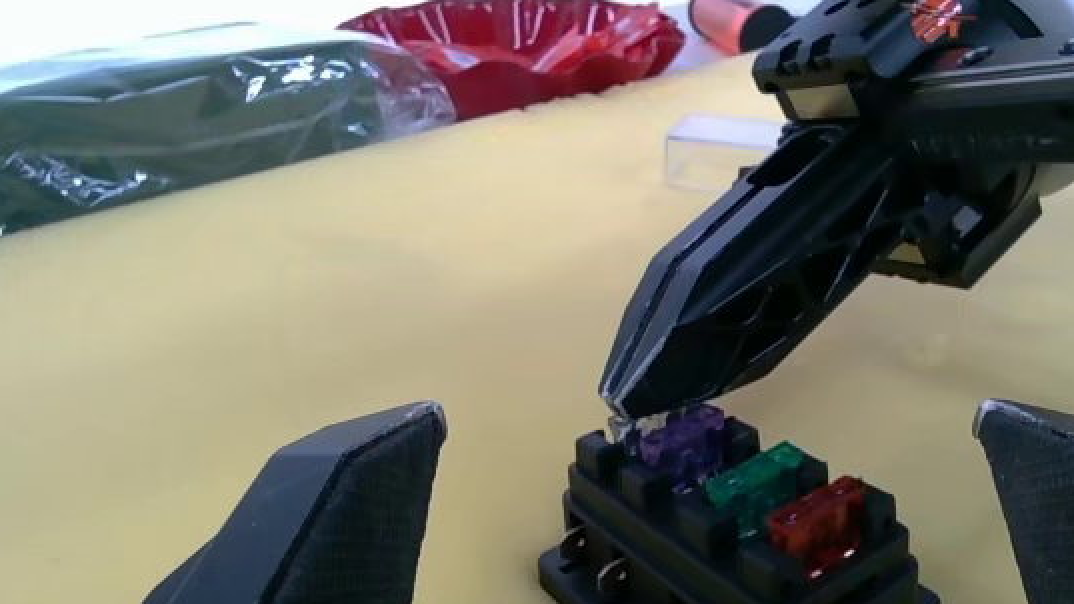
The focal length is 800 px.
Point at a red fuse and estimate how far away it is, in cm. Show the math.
Position in the image: (817, 527)
Edge pixels: (807, 494), (839, 558)
Apparent size = √((839 − 807)² + (558 − 494)²) = 72 px
Physical size ≈ 1.1 cm
Distance = focal length × physical size / apparent size = 800 × 1.1 / 72 = 12.2 cm
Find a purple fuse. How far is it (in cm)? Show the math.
Position in the image: (687, 447)
Edge pixels: (653, 467), (723, 428)
Apparent size = √((723 − 653)² + (467 − 428)²) = 80 px
Physical size ≈ 1.5 cm
Distance = focal length × physical size / apparent size = 800 × 1.5 / 80 = 15.0 cm
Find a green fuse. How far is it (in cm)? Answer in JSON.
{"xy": [763, 485], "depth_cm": 13.5}
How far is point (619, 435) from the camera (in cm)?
15.4
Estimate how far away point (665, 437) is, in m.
0.149
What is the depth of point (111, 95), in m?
0.346
